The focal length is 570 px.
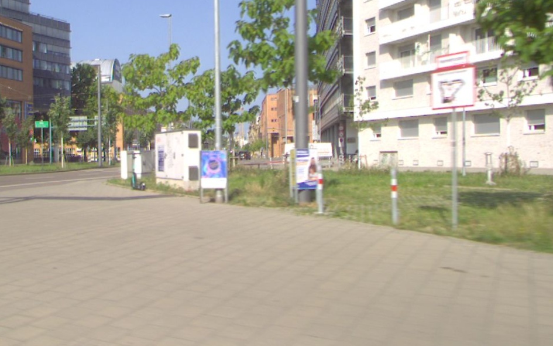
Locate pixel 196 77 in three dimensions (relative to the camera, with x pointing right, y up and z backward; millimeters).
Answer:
(-3742, 4288, -26441)

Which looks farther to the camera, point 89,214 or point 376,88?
point 376,88

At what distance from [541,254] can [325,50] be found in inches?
371

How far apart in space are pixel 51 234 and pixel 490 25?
8.09 metres

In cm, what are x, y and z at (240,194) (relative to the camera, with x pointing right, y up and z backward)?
(-102, -59, -1611)

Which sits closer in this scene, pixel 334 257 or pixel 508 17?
pixel 334 257

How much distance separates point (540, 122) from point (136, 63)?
25.7 m

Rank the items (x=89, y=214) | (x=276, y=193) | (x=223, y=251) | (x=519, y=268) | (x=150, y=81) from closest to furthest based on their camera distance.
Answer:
(x=519, y=268) → (x=223, y=251) → (x=89, y=214) → (x=276, y=193) → (x=150, y=81)

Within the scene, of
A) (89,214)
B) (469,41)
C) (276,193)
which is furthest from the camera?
(469,41)

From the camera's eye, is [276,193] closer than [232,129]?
Yes

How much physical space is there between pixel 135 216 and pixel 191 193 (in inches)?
206

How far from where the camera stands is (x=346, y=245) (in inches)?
317

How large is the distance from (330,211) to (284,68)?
16.6 feet

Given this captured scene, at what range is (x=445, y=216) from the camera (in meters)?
11.3

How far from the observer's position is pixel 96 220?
35.0 feet

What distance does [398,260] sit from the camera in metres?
7.13

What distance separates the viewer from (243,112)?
32659mm

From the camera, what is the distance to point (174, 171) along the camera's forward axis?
18.1 m

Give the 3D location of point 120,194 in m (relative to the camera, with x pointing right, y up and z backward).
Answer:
(-4.64, -0.65, -16.64)

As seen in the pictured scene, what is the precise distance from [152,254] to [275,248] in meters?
1.67

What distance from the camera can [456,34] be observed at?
42.8 metres

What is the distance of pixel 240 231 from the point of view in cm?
931

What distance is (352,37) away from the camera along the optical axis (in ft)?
183
